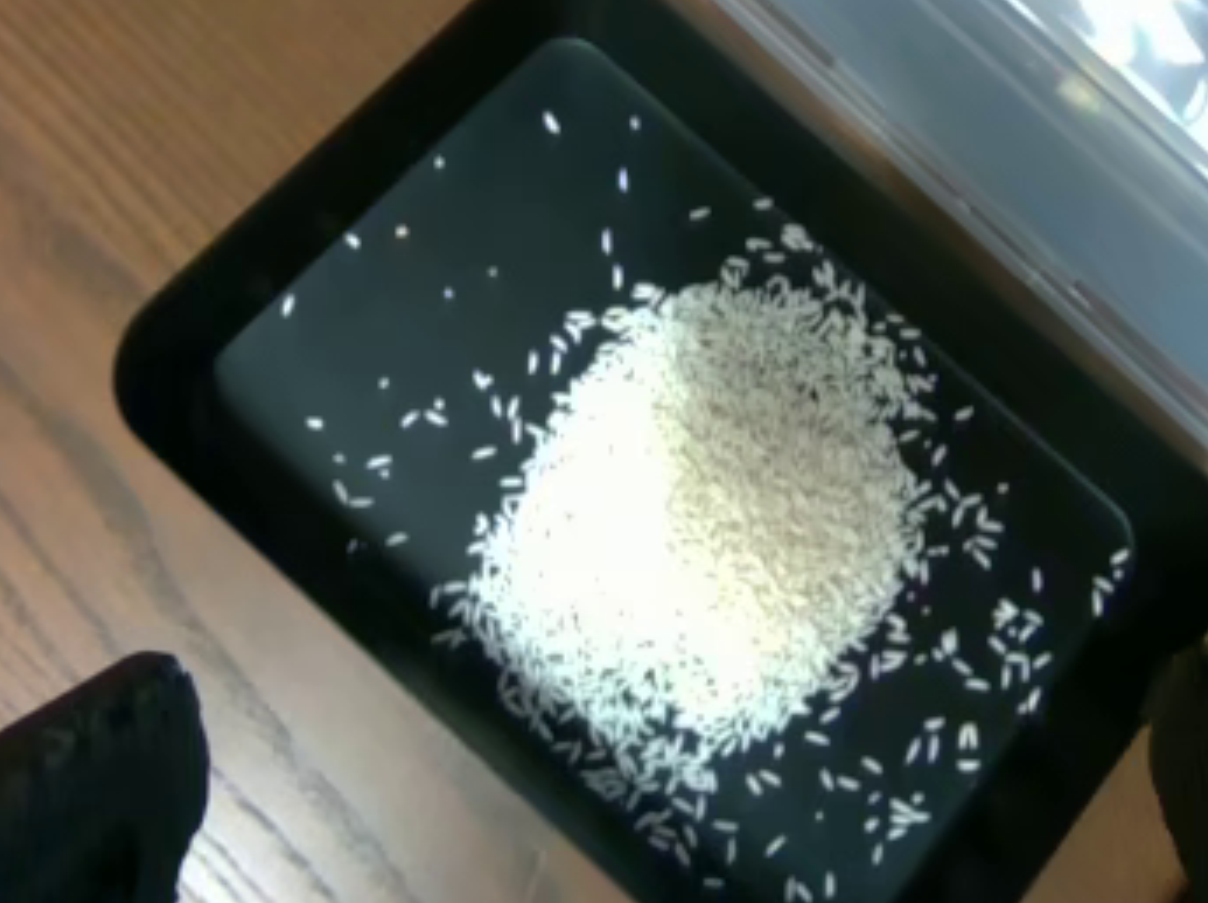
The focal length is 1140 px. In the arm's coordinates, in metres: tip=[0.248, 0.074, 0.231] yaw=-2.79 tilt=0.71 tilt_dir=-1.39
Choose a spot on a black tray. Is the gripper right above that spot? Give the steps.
Black tray: pixel (432, 306)
Going straight down, the gripper lands at: (543, 624)
Offset right in the picture ≈ -0.037 m
Offset up in the picture ≈ 0.091 m
Picture right, in the arm's axes = (cos(yaw), sin(yaw)) = (cos(-2.79), sin(-2.79)) = (-0.939, -0.344)
Picture up, in the arm's axes = (-sin(yaw), cos(yaw)) = (0.344, -0.939)
Move = offset right * picture right + offset up * picture up = -0.037 * (-0.939, -0.344) + 0.091 * (0.344, -0.939) = (0.066, -0.073) m
Target = tip + move = (0.248, 0.074) + (0.066, -0.073) = (0.314, 0.001) m
Distance to move = sqrt(0.066^2 + (-0.073)^2) = 0.098 m
Lined up (within 0.02 m)? 0.098 >= 0.02, so no
